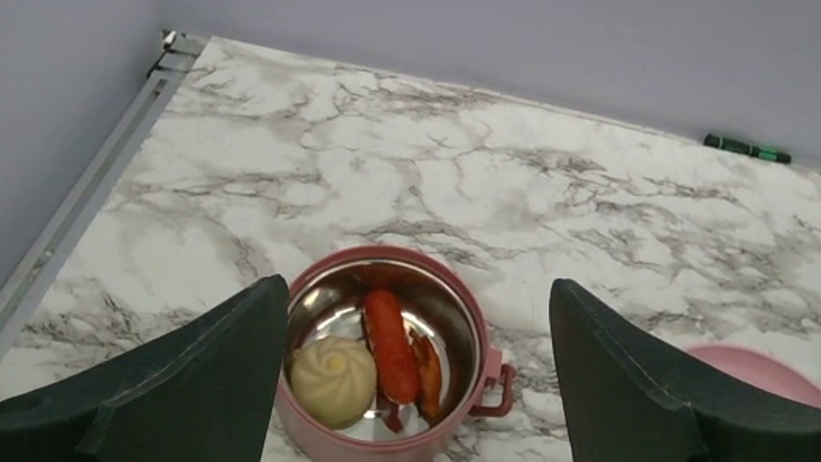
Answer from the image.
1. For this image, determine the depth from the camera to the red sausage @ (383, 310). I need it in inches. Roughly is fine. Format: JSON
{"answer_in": 18}
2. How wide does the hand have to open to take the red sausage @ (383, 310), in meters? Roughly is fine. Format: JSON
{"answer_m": 0.03}
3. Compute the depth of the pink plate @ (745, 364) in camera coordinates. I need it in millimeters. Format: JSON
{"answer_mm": 494}
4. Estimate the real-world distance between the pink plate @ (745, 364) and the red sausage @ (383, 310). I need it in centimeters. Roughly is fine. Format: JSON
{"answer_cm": 30}
